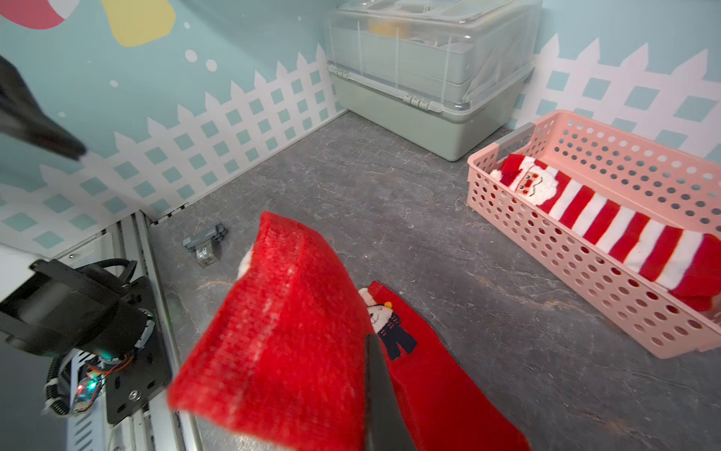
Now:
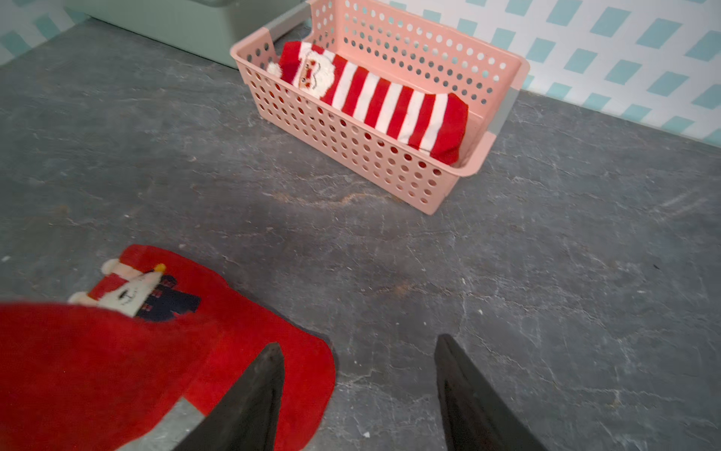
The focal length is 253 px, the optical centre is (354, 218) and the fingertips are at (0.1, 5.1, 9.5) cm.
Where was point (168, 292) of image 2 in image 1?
[396, 327]
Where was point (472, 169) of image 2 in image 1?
out of view
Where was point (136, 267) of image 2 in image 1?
[374, 298]
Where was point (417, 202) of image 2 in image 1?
[644, 339]
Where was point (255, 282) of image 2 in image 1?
[457, 347]
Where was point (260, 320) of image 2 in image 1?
[465, 386]
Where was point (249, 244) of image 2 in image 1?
[452, 311]
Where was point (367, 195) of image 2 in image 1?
[572, 307]
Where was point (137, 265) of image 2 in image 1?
[375, 297]
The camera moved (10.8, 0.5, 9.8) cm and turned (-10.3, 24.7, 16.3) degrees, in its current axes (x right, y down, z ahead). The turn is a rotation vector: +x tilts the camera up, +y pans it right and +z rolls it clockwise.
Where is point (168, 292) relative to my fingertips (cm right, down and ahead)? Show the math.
In image 1: (396, 327)
Lens distortion: small
Corrected for the turn = (396, 327) rotated by (10.3, -24.7, -16.3) degrees = (308, 277)
Shift in x = 308 − 168 = 140 px
Pixels from centre = 308 − 354 = -46 px
Depth = (focal length × move right − pixels from centre × move ahead) ÷ shift = (253 × 10.8 − (-46) × 9.8) ÷ 140 = (2732.4 − (-450.8)) ÷ 140 = 3183.2 ÷ 140 = 22.7 cm
Right of the camera ≈ -16.8 cm
Down from the camera ≈ 6.2 cm
Offset = (right, down, depth) − fingertips = (-16.8, 6.2, 22.7) − (0.1, 5.1, 9.5) = (-16.9, 1.1, 13.2) cm
Between the fingers? no
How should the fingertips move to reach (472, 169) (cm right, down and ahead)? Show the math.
In image 1: out of view, so can't triangulate
Estimated depth ≈ 22.0 cm
Right of the camera ≈ 10.3 cm
Down from the camera ≈ -4.0 cm
Offset = (right, down, depth) − fingertips = (10.3, -4.0, 22.0) − (0.1, 5.1, 9.5) = (10.2, -9.1, 12.5) cm
Between the fingers? no
